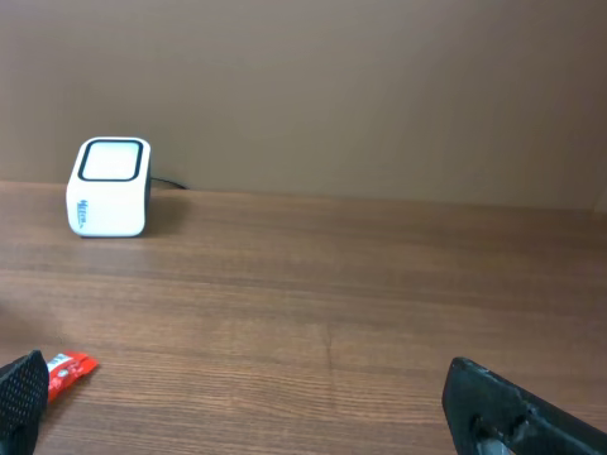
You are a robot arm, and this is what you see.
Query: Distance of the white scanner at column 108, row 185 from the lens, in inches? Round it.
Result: Around 19 inches.
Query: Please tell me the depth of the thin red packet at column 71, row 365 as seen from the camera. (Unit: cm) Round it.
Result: Around 30 centimetres.
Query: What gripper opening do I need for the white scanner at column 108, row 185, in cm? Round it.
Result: Around 9 centimetres.
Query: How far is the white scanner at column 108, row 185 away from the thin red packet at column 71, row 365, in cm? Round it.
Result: Around 23 centimetres.
